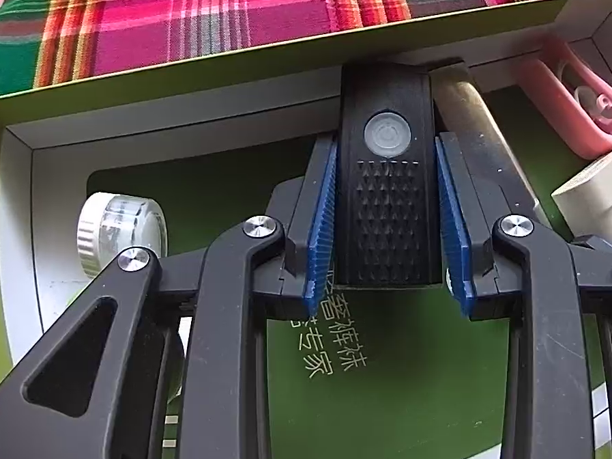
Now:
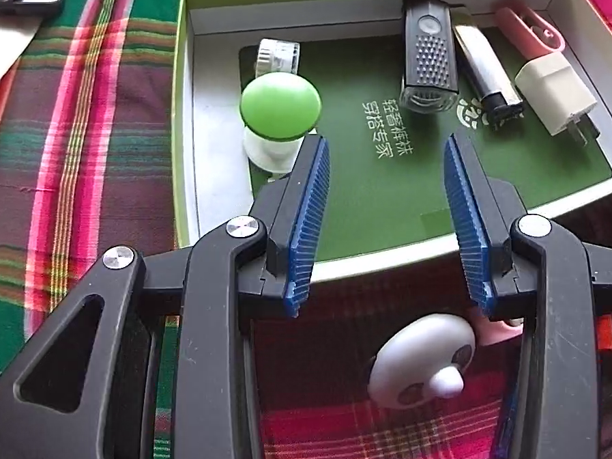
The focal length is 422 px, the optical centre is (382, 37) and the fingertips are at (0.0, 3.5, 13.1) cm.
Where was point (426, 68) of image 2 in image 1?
[378, 246]
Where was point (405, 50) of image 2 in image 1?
[341, 194]
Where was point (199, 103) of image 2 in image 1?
[44, 274]
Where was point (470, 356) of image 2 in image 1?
out of view
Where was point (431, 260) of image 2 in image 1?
out of view
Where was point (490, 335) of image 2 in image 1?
out of view
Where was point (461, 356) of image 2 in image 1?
out of view
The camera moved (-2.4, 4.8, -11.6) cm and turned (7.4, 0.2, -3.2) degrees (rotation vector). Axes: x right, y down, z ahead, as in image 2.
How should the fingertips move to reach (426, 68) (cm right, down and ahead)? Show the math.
Same point in image 1: (378, 246)
Lens distortion: large, but it mostly cancels out here
Corrected for the turn = (378, 246) rotated by (-7.4, -0.2, 3.2) degrees = (362, 318)
Disparity in y = 318 − 68 = 250 px
Pixels from centre = 318 − 37 = 281 px
Depth = (focal length × move down − pixels from centre × move ahead) / disparity = (422 × 4.8 − 281 × (-11.6)) / 250 = (2025.6 − (-3259.6)) / 250 = 5285.2 / 250 = 21.1 cm
Right of the camera = (x − centre x) × depth / focal length = (426 − 382) × 21.1 / 422 = 2.2 cm
Down from the camera = (y − centre y) × depth / focal length = (68 − 37) × 21.1 / 422 = 1.6 cm
From the fingertips = (right, down, depth) − fingertips = (2.2, 1.6, 21.1) − (0.0, 3.5, 13.1) = (2.2, -1.9, 8.0) cm
Would the fingertips close on that exact spot? no
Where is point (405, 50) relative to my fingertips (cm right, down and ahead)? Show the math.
Same point in image 1: (341, 194)
Lens distortion: small
Corrected for the turn = (341, 194) rotated by (-7.4, -0.2, 3.2) degrees = (326, 257)
Disparity in y = 257 − 50 = 207 px
Pixels from centre = 257 − 37 = 220 px
Depth = (focal length × move down − pixels from centre × move ahead) / disparity = (422 × 4.8 − 220 × (-11.6)) / 207 = (2025.6 − (-2552)) / 207 = 4577.6 / 207 = 22.1 cm
Right of the camera = (x − centre x) × depth / focal length = (405 − 382) × 22.1 / 422 = 1.2 cm
Down from the camera = (y − centre y) × depth / focal length = (50 − 37) × 22.1 / 422 = 0.7 cm
From the fingertips = (right, down, depth) − fingertips = (1.2, 0.7, 22.1) − (0.0, 3.5, 13.1) = (1.2, -2.8, 9.0) cm
Would the fingertips close on that exact spot? no
